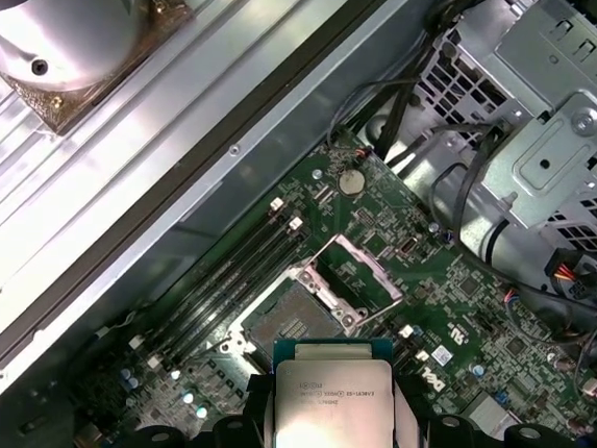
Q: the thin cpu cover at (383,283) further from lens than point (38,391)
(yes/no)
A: Yes.
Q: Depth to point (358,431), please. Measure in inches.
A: 5.6 inches.
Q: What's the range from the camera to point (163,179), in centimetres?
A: 17.9 centimetres.
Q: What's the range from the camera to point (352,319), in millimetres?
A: 309 millimetres.
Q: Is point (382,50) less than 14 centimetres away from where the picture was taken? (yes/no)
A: No.
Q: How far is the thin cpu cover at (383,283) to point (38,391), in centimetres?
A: 24.4 centimetres.
